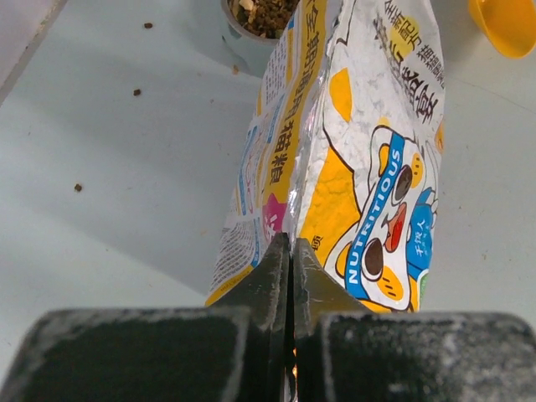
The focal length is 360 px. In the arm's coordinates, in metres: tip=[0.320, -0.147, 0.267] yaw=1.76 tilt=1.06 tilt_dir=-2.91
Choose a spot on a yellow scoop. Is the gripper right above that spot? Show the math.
Yellow scoop: at (505, 18)
Spot straight below the gripper: (315, 257)
Error right in the picture ≈ 0.221 m
Error up in the picture ≈ 0.265 m
Picture right, in the arm's axes = (cos(yaw), sin(yaw)) = (cos(1.76), sin(1.76)) = (-0.188, 0.982)
Picture up, in the arm's axes = (-sin(yaw), cos(yaw)) = (-0.982, -0.188)
Move = error right × picture right + error up × picture up = 0.221 × (-0.188, 0.982) + 0.265 × (-0.982, -0.188) = (-0.302, 0.167) m
Goal = tip + move = (0.320, -0.147) + (-0.302, 0.167) = (0.018, 0.020) m
Length of the move = √((-0.302)² + 0.167²) = 0.345 m
Lined up (within 0.02 m)? 0.345 ≥ 0.02, so no
